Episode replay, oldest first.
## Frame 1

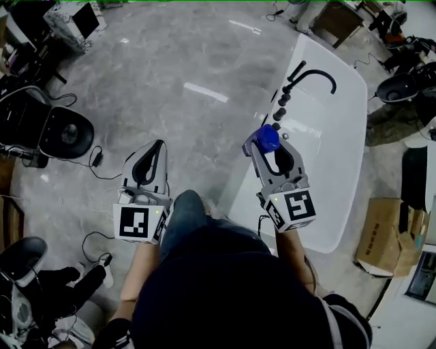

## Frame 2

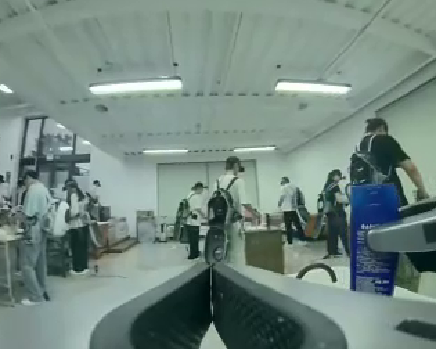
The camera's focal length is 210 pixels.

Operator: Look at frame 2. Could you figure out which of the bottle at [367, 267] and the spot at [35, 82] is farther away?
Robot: spot at [35, 82]
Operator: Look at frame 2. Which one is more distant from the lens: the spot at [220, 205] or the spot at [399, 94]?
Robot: spot at [399, 94]
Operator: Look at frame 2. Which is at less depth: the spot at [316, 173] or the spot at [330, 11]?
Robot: spot at [330, 11]
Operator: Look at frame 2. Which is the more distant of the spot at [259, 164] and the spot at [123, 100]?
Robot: spot at [259, 164]
